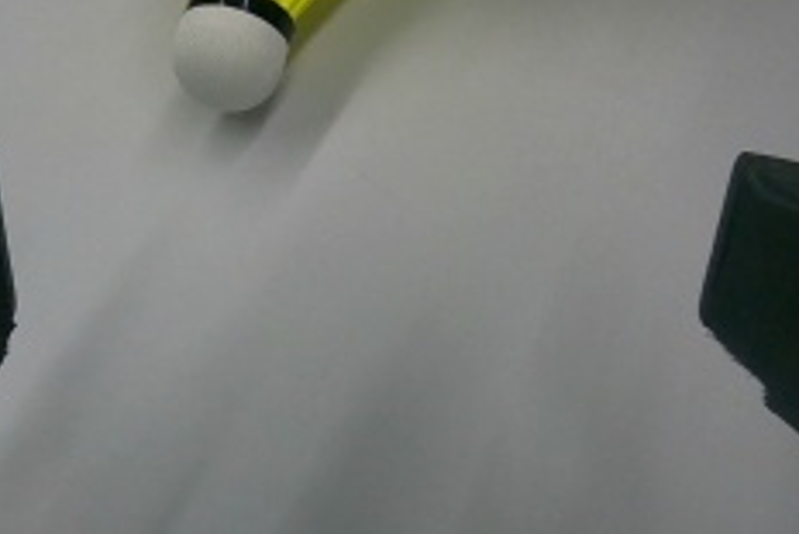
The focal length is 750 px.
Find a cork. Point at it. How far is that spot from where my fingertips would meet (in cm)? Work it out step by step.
Where the fingertips would meet: pixel (370, 223), depth ≈ 11.2 cm
Cork: pixel (232, 56), depth ≈ 17.5 cm
Forward = object depth − fingertip depth = 17.5 − 11.2 = 6.3 cm
Right of the fingertips ≈ -2.6 cm
Down from the fingertips ≈ -3.8 cm
Distance = √(forward² + right² + down²) = √(6.3² + (-2.6)² + (-3.8)²) = 7.8 cm
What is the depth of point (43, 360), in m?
0.16
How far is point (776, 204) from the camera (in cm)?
7.5
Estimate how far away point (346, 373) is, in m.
0.15
